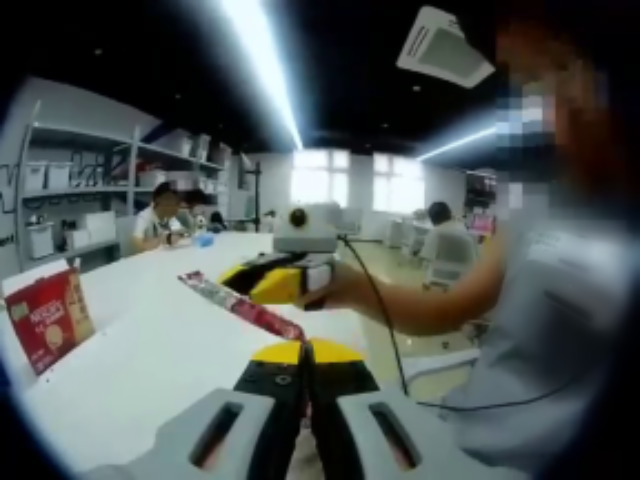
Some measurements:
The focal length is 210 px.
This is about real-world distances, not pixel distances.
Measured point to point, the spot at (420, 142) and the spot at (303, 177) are 300cm apart.
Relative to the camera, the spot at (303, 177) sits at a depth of 502cm.
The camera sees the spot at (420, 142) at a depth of 411cm.
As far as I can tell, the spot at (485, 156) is 364cm from the camera.
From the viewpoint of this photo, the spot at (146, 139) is 225cm away.
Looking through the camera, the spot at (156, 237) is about 117cm away.
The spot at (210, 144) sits 376cm from the camera.
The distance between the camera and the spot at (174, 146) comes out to 262cm.
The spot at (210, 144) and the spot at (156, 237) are 347cm apart.
